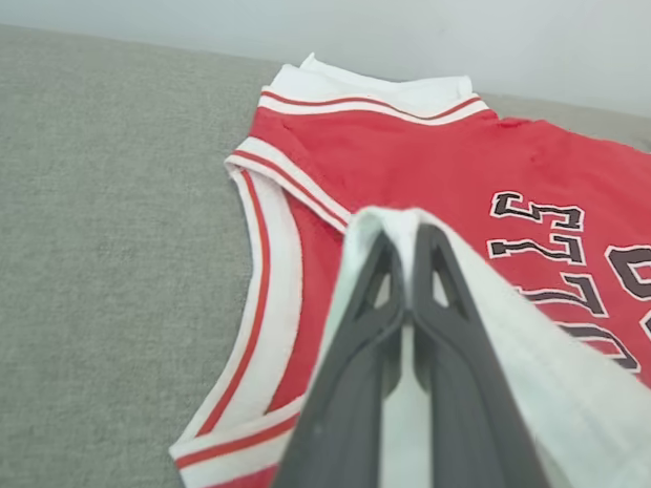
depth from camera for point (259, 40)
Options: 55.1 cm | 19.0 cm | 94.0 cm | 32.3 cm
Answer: 55.1 cm
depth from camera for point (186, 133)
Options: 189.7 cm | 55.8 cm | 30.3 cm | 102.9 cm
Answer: 30.3 cm
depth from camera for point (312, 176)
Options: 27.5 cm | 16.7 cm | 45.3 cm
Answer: 27.5 cm
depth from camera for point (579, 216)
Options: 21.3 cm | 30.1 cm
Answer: 30.1 cm
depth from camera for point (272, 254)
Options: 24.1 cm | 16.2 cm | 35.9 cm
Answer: 24.1 cm
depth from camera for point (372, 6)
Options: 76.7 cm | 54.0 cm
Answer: 54.0 cm
